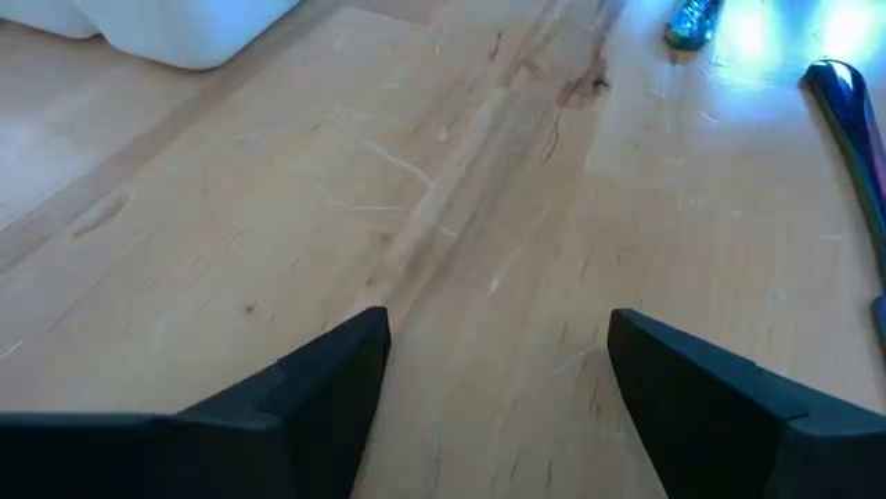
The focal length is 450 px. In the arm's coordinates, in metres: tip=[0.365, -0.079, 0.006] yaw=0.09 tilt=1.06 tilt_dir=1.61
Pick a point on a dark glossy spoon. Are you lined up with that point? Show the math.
Dark glossy spoon: at (835, 81)
Where the gripper would land if it went straight down: (485, 342)
Gap right in the picture ≈ 0.151 m
Gap up in the picture ≈ 0.117 m
Picture right, in the arm's axes = (cos(yaw), sin(yaw)) = (cos(0.09), sin(0.09)) = (0.996, 0.090)
Picture up, in the arm's axes = (-sin(yaw), cos(yaw)) = (-0.090, 0.996)
Move = gap right * picture right + gap up * picture up = 0.151 * (0.996, 0.090) + 0.117 * (-0.090, 0.996) = (0.140, 0.130) m
New position = tip + move = (0.365, -0.079) + (0.140, 0.130) = (0.505, 0.051) m
Distance to move = sqrt(0.140^2 + 0.130^2) = 0.191 m
Lined up (within 0.02 m)? 0.191 >= 0.02, so no
